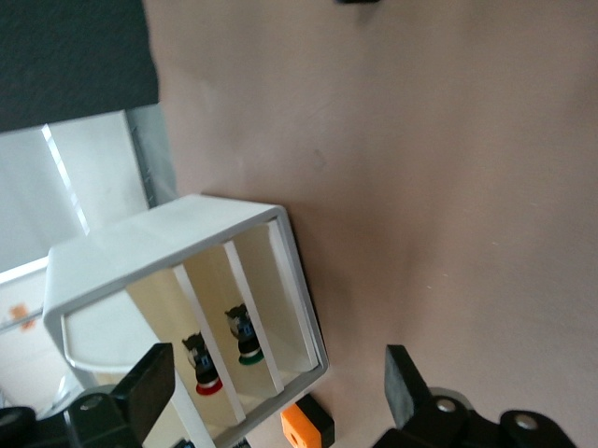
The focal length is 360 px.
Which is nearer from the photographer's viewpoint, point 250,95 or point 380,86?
point 380,86

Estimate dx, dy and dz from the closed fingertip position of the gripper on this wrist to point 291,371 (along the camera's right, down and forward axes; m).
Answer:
(-0.007, 0.161, 0.400)

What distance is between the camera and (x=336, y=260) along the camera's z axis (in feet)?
1.448

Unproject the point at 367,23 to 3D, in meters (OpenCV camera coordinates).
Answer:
(0.052, -0.162, 0.285)

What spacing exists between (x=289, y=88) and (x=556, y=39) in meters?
0.256

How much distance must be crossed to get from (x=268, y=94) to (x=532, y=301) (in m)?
0.341

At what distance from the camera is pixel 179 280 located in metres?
0.416

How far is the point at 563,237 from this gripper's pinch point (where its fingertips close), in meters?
0.194

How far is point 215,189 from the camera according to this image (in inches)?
26.79

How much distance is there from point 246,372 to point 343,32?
0.442 meters

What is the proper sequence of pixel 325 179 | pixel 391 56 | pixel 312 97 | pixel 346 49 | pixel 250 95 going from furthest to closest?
pixel 250 95 > pixel 325 179 > pixel 312 97 > pixel 346 49 > pixel 391 56

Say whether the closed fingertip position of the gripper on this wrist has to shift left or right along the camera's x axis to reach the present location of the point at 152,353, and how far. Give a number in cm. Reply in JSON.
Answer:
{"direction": "left", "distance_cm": 4.7}

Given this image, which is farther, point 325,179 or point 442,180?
point 325,179

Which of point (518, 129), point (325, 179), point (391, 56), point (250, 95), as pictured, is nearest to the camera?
point (518, 129)

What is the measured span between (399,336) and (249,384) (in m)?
0.243

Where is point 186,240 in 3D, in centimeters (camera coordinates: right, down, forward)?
(-14.0, 1.5, 43.8)

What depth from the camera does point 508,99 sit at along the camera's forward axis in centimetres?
22.3

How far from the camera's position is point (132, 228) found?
58.9 centimetres

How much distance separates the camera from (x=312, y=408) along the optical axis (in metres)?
0.659

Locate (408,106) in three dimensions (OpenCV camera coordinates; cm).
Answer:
(8.4, -9.5, 28.2)

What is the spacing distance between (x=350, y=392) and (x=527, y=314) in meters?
0.343

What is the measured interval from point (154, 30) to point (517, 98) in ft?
2.095

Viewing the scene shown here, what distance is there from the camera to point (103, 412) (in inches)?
4.04

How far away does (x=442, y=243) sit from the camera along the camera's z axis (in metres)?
0.304

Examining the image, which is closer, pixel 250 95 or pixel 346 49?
pixel 346 49

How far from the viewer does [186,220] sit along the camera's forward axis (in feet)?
1.763

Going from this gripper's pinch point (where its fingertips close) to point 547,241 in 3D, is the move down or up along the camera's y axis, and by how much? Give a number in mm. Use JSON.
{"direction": "up", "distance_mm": 54}
